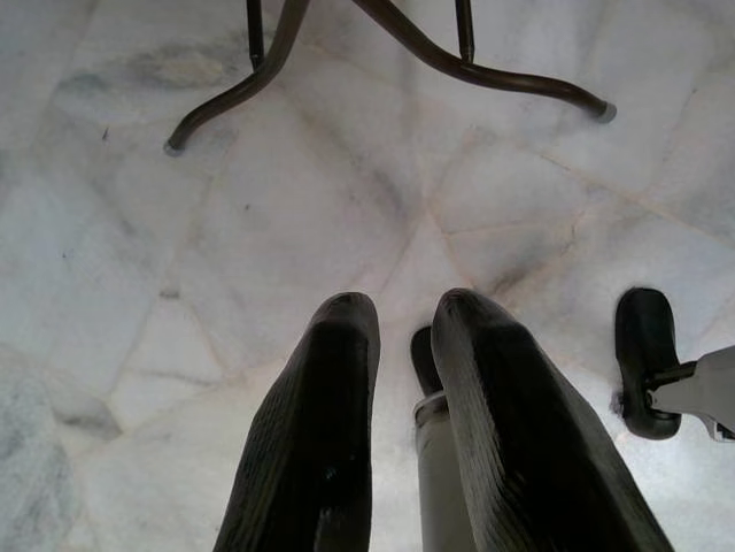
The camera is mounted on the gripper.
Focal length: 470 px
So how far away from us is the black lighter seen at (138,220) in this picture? I don't see any black lighter in this image.
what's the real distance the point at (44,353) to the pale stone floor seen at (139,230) 25.0 cm
